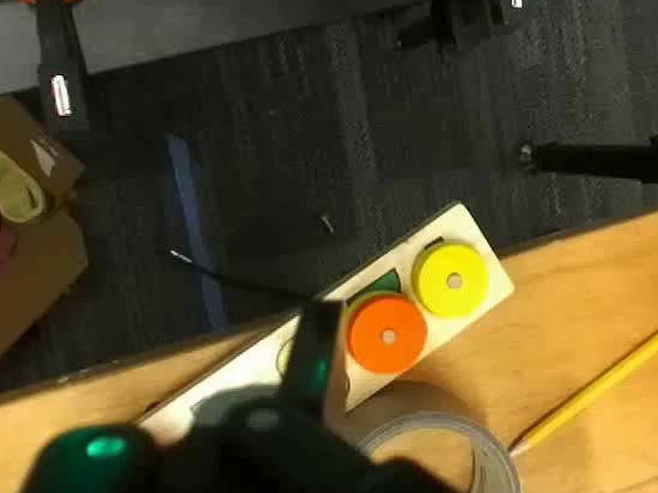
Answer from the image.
(1) What's the yellow disc located at (452, 268)'s width?
Solution: About 3.6cm.
